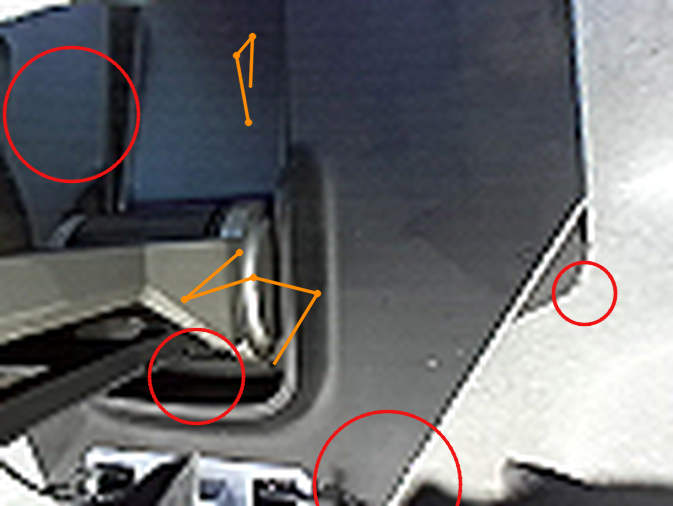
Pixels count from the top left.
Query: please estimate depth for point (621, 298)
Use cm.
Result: 63.7
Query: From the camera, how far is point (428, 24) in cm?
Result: 39.5
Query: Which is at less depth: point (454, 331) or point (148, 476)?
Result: point (148, 476)
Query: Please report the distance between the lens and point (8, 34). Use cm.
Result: 47.2
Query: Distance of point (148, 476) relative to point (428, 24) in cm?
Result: 38.8
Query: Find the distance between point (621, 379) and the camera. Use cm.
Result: 64.3
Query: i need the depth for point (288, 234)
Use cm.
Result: 37.7
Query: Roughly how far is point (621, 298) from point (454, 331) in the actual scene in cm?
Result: 36.1
